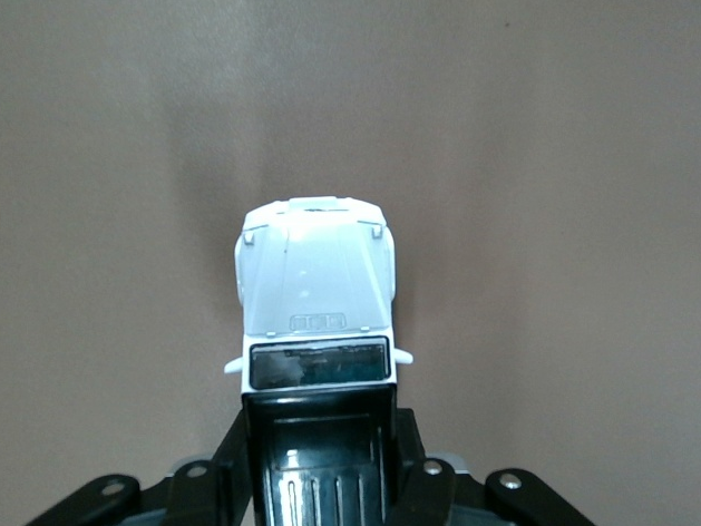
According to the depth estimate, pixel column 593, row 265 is 193 millimetres from the camera.
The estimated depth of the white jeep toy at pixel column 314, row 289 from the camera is 129 millimetres.
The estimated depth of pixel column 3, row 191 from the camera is 167 millimetres.
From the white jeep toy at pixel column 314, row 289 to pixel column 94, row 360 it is 116 millimetres.
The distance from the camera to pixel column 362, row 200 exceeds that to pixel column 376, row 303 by 49 millimetres.
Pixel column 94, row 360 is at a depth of 182 millimetres.
